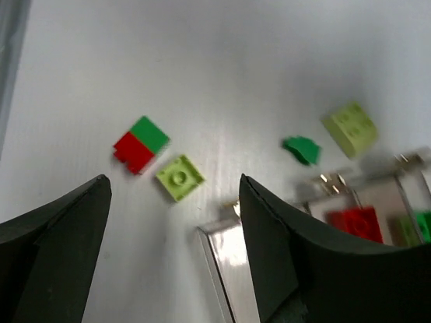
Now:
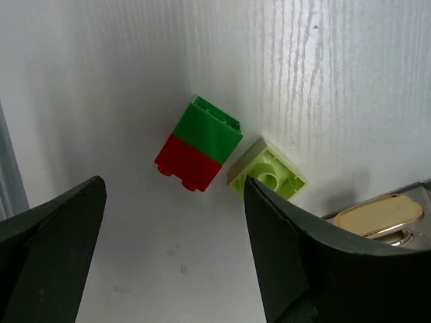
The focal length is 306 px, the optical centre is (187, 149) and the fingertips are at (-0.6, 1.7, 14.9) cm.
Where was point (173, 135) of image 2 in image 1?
[129, 132]
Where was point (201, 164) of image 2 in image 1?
[142, 151]
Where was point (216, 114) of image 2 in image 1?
[156, 126]
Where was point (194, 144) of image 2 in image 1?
[141, 140]
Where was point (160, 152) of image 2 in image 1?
[119, 141]
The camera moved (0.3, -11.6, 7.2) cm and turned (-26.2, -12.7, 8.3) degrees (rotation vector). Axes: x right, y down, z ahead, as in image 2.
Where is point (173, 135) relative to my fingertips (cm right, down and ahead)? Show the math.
Match in image 1: (129, 132)
Lens distortion: small
With the camera's turn undone = (129, 132) rotated by (26.2, 12.7, -8.3) degrees = (182, -16)
Parallax in y = -16 - 135 = -151 px
Pixels from centre = -16 - 149 = -165 px
Depth = (focal length × move down - pixels from centre × move ahead) / parallax = (306 × (-11.6) - (-165) × 7.2) / (-151) = (-3549.6 - (-1188)) / (-151) = -2361.6 / (-151) = 15.6 cm
Right of the camera = (x - centre x) × depth / focal length = (173 - 187) × 15.6 / 306 = -0.7 cm
Down from the camera = (y - centre y) × depth / focal length = (135 - 149) × 15.6 / 306 = -0.7 cm
From the fingertips = (right, down, depth) - fingertips = (-0.7, -0.7, 15.6) - (-0.6, 1.7, 14.9) = (-0.1, -2.4, 0.7) cm
Between the fingers? no
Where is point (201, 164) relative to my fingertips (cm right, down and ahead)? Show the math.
Match in image 1: (142, 151)
Lens distortion: small
With the camera's turn undone = (142, 151) rotated by (26.2, 12.7, -8.3) degrees = (200, 4)
Parallax in y = 4 - 164 = -160 px
Pixels from centre = 4 - 149 = -145 px
Depth = (focal length × move down - pixels from centre × move ahead) / parallax = (306 × (-11.6) - (-145) × 7.2) / (-160) = (-3549.6 - (-1044)) / (-160) = -2505.6 / (-160) = 15.7 cm
Right of the camera = (x - centre x) × depth / focal length = (201 - 187) × 15.7 / 306 = 0.7 cm
Down from the camera = (y - centre y) × depth / focal length = (164 - 149) × 15.7 / 306 = 0.8 cm
From the fingertips = (right, down, depth) - fingertips = (0.7, 0.8, 15.7) - (-0.6, 1.7, 14.9) = (1.3, -0.9, 0.8) cm
Between the fingers? maybe
